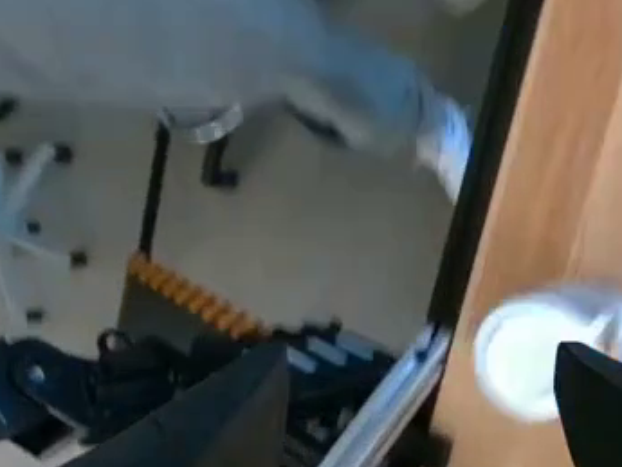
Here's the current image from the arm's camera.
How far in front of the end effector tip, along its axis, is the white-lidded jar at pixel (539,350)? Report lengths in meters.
Looks like 0.09 m.
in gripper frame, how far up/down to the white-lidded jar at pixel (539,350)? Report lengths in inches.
You'd move 2 in down.
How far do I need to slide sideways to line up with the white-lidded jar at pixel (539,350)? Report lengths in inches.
Roughly 2 in to the right.
